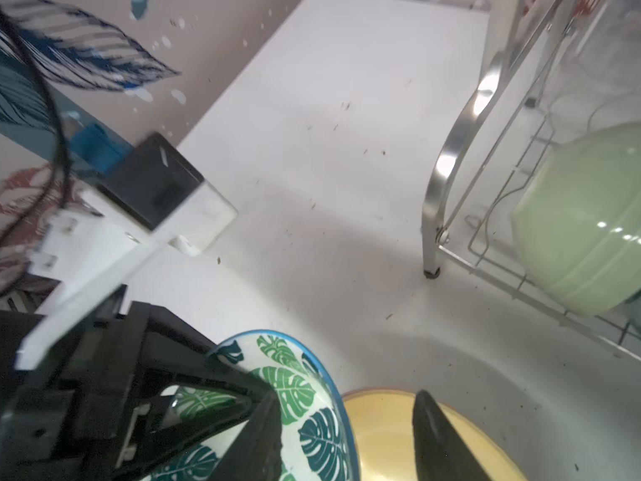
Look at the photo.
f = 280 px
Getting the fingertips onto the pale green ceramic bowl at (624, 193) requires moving 13.4 cm to the right, 4.7 cm up and 6.8 cm forward.
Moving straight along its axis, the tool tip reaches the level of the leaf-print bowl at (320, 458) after 2.5 cm.
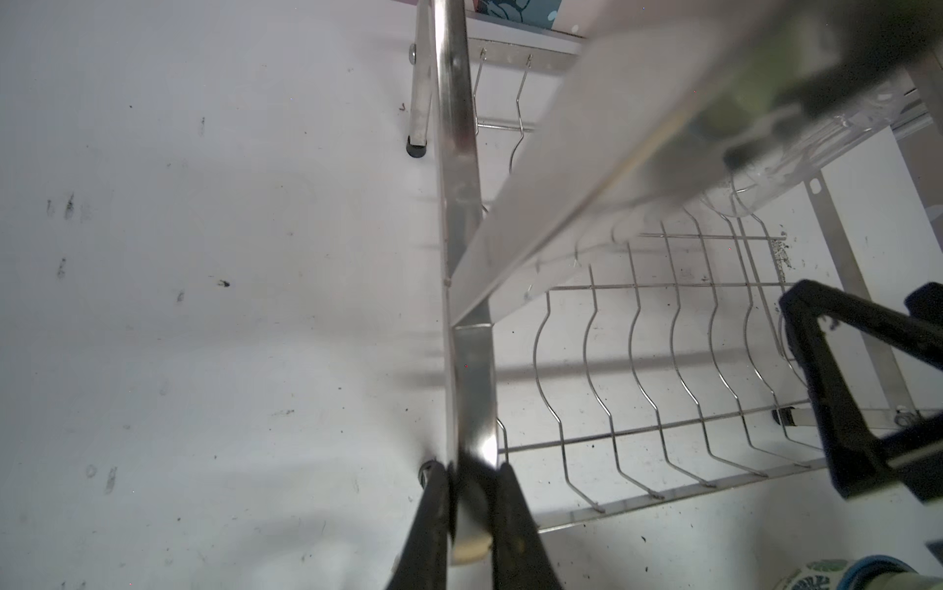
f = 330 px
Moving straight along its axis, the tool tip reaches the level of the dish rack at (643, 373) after 14.1 cm.
